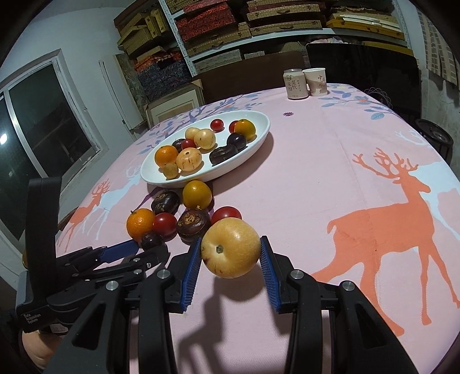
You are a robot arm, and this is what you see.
Prompt: Sweeping upward from the bottom border of the picture, would the paper cup be reached after the pale round fruit near column 230, row 244?
Response: Yes

Prompt: If the camera image were flipped horizontally, on which side of the paper cup would the dark purple fruit near column 221, row 153 appear, left or right?
Response: Right

Prompt: Is the claim 'the paper cup is not on the right side of the photo' correct?
Response: No

Prompt: Measuring in pixels up from the bottom edge of the photo, is the pale round fruit near column 230, row 244 at a greater height than the paper cup?
Response: No

Prompt: If a flash went off at the camera, which object would its light reach first, the pale round fruit near column 230, row 244 or the dark purple fruit near column 221, row 153?
Response: The pale round fruit

